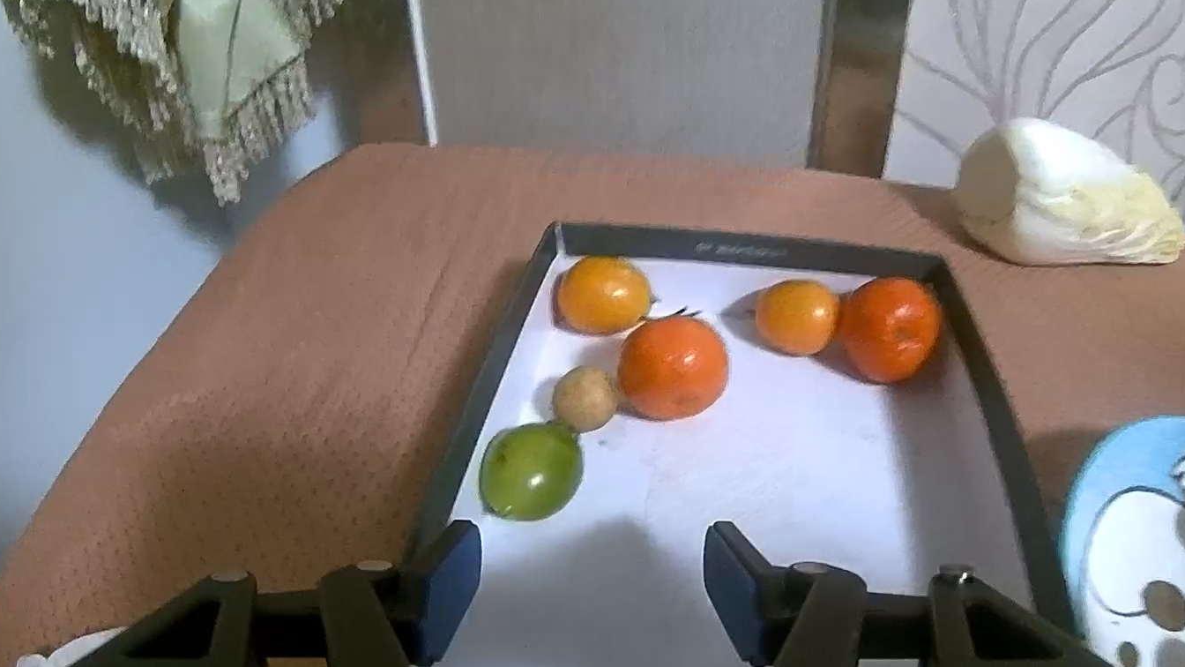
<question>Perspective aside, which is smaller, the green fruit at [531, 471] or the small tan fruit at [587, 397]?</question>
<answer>The small tan fruit.</answer>
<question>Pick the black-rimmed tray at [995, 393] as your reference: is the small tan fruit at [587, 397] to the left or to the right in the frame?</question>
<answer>Left.</answer>
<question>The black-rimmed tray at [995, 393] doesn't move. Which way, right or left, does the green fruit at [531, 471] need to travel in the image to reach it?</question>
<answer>Right.</answer>
